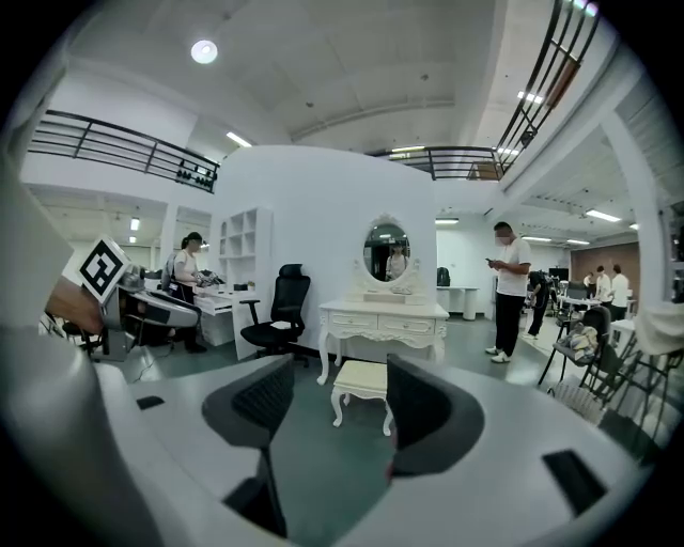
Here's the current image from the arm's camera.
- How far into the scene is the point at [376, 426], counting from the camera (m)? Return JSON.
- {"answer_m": 0.84}
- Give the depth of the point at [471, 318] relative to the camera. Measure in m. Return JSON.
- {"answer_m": 3.15}
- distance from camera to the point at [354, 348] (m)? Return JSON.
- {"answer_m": 1.65}
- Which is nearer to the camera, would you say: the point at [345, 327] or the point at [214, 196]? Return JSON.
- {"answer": "point at [345, 327]"}
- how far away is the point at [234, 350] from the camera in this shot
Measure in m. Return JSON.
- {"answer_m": 1.80}
